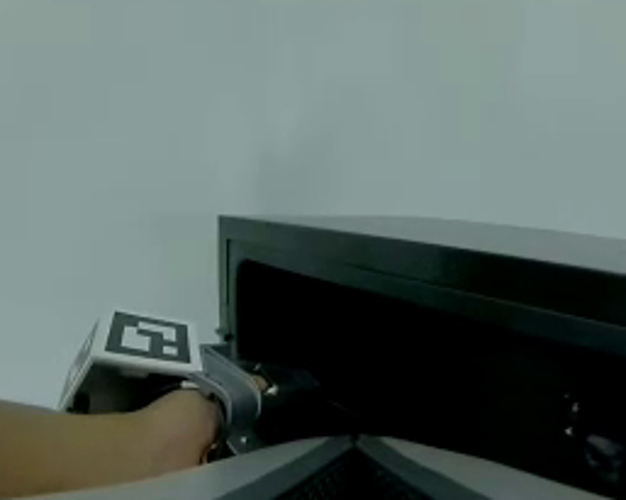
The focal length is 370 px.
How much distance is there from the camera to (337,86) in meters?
0.756

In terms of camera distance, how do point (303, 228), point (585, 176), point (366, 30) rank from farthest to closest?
1. point (366, 30)
2. point (585, 176)
3. point (303, 228)

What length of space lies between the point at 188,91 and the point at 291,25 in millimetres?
303

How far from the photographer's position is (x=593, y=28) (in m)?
0.385

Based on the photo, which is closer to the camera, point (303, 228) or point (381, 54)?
point (303, 228)

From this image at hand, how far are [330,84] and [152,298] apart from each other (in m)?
0.676

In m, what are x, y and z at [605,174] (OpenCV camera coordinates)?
(0.390, -0.108, 0.401)

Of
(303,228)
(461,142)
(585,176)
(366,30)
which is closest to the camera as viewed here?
(303,228)

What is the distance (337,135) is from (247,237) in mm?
526

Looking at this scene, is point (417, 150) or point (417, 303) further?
point (417, 150)

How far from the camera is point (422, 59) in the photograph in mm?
602

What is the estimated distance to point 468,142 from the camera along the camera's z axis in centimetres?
55.3

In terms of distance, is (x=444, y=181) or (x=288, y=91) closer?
(x=444, y=181)

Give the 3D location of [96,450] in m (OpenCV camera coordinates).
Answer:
(-0.103, 0.090, 0.148)

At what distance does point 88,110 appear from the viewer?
0.783m

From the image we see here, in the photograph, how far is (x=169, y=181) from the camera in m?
0.910

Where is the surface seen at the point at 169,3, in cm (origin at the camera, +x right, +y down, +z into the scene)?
(-37.8, -62.3, 83.4)

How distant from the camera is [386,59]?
65.9 cm

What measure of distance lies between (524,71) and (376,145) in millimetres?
301

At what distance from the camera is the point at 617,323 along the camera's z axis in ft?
0.383

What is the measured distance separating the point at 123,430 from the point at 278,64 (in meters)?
0.908

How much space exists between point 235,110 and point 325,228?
2.778ft

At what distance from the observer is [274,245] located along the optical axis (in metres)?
0.281
